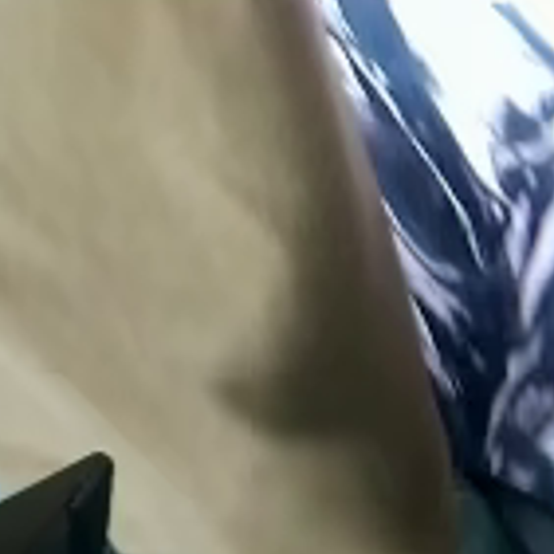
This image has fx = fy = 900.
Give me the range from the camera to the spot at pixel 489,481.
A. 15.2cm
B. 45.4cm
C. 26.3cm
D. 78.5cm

A. 15.2cm

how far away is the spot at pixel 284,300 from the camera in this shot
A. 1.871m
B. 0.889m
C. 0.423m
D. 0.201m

D. 0.201m

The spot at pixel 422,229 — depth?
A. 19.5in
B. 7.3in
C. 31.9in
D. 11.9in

B. 7.3in

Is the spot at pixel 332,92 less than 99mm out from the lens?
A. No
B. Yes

A. No

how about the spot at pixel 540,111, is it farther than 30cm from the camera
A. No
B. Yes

A. No

